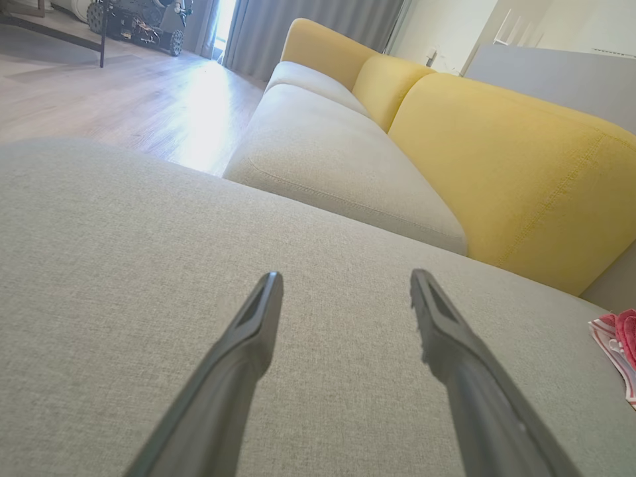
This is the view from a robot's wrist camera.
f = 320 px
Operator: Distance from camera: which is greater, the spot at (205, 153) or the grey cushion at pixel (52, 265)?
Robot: spot at (205, 153)
